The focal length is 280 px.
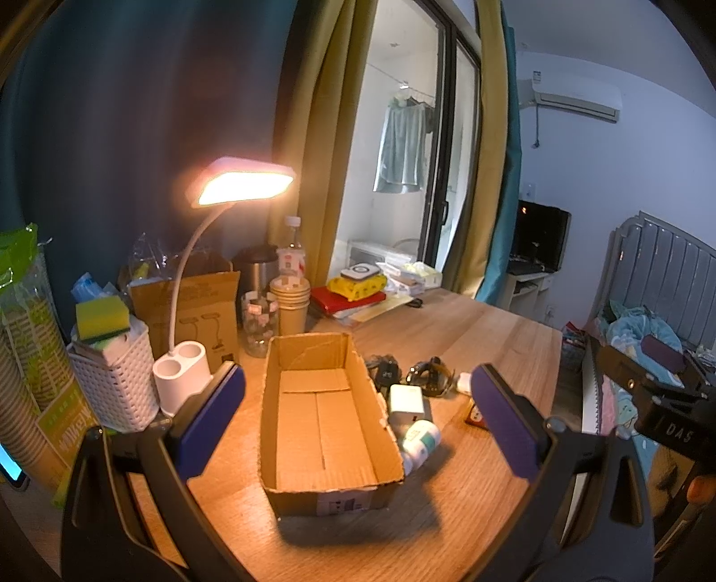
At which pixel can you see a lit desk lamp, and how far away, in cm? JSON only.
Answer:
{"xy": [183, 372], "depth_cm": 27.8}

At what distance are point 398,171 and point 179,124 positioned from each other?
6.140 feet

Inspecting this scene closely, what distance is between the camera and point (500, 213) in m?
1.149

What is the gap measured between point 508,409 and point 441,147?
1.357 meters

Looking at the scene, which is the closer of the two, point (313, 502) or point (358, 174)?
point (313, 502)

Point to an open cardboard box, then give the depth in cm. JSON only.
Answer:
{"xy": [322, 430], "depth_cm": 31.3}

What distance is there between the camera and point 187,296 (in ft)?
1.044

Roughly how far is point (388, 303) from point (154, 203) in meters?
0.571

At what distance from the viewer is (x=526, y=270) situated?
136.1cm

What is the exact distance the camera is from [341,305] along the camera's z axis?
0.611 metres

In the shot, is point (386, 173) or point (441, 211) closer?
point (441, 211)

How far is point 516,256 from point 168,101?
6.548 feet

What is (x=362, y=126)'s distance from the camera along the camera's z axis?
7.152ft

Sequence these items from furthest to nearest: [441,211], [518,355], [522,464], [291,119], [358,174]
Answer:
[358,174]
[441,211]
[518,355]
[291,119]
[522,464]

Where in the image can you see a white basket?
(116, 376)

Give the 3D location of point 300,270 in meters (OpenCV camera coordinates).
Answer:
(-0.112, -0.038, 0.549)

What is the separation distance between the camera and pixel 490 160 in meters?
1.116

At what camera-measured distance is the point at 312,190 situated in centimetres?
56.3

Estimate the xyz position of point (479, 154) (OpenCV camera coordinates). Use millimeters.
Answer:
(615, -672, 1155)

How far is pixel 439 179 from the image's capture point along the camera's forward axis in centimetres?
121.4
